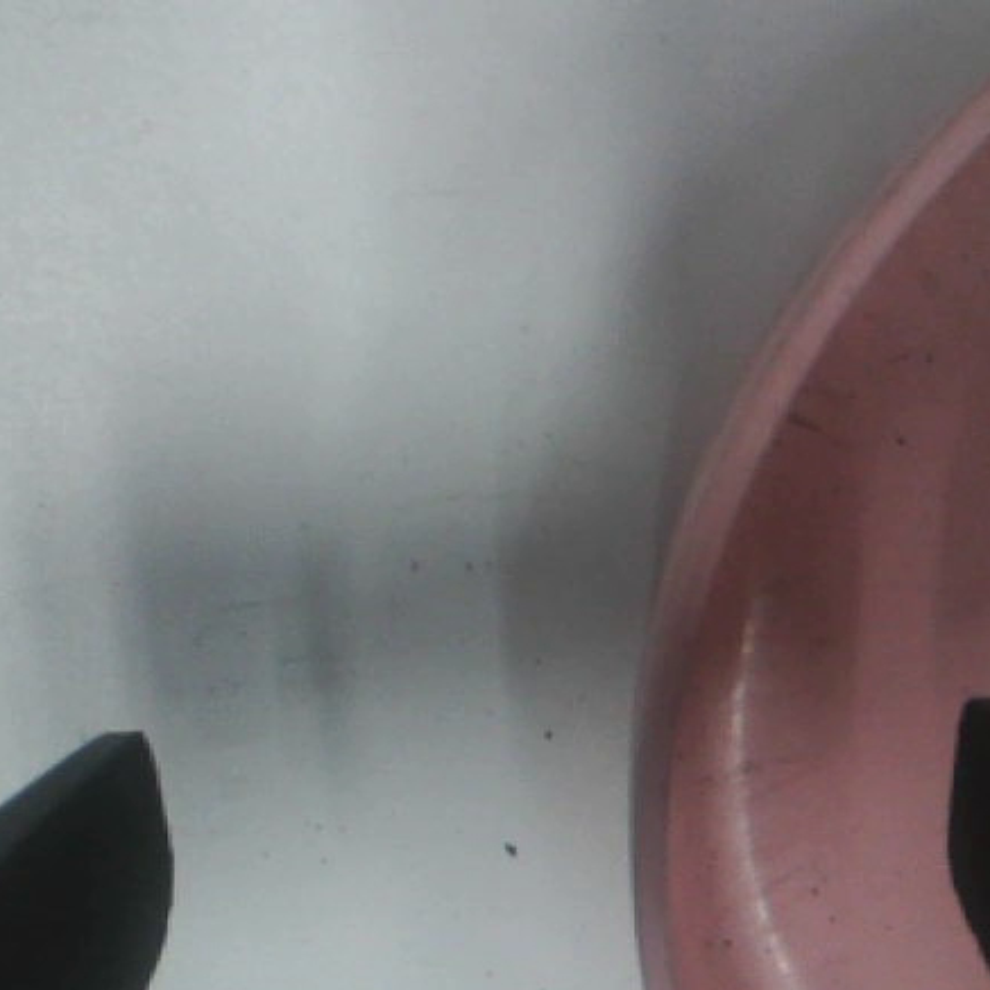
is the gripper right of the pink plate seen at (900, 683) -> No.
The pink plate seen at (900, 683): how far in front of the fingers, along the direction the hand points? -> Looks like 3.3 cm.
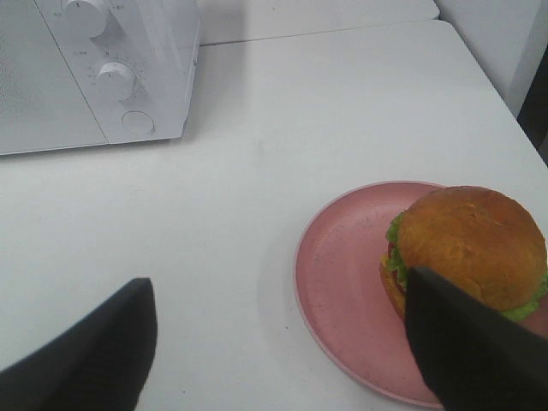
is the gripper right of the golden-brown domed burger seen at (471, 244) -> No.
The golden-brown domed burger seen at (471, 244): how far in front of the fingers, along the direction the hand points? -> Looks like 16.4 cm.
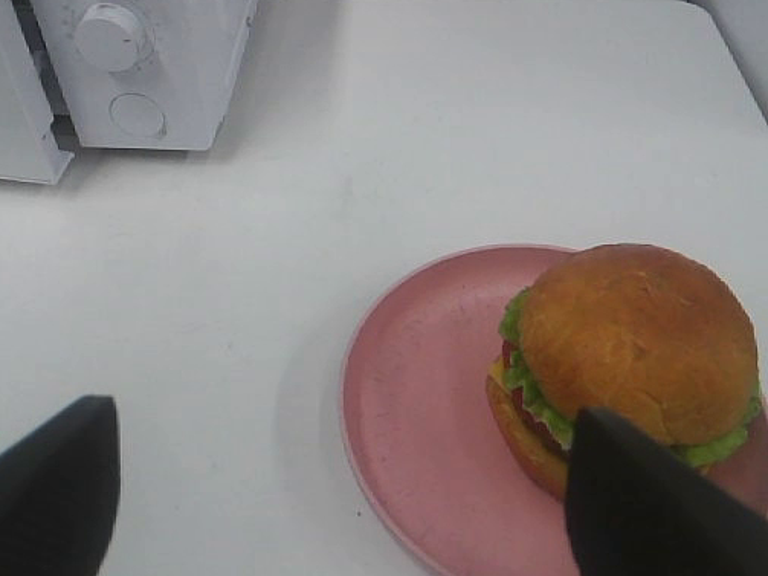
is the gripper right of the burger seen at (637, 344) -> No.
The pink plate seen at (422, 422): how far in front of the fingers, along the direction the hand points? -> Looks like 22.6 cm.
